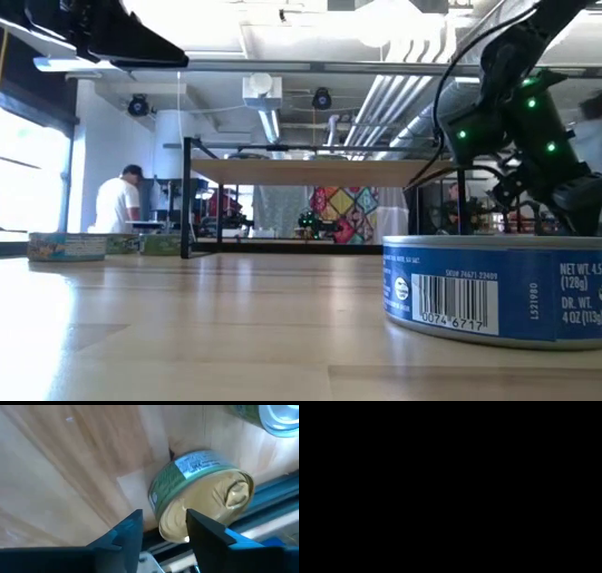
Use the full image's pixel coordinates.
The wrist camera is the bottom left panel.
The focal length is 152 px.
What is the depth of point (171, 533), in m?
0.134
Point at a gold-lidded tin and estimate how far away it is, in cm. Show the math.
Location: (201, 493)
Opposite edges: (153, 512), (245, 472)
Span in pixels = sqrt((245 - 153)^2 + (512 - 472)^2) = 100 px
Physical span: about 7.8 cm
Distance = focal length * physical span / span in pixels = 152 * 7.8 / 100 = 11.9 cm
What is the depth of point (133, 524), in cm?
7.7
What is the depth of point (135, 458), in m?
0.114
